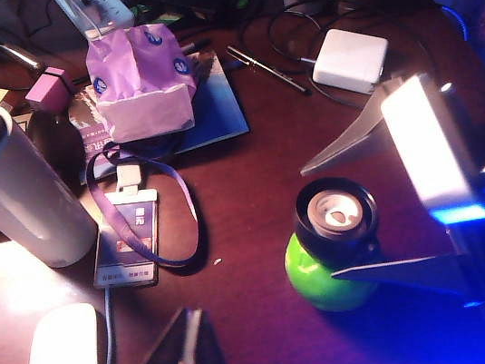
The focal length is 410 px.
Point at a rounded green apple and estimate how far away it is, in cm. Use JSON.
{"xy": [320, 275], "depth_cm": 32.8}
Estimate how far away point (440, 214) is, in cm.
19.7
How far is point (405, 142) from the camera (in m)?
0.20
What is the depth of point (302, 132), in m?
0.50
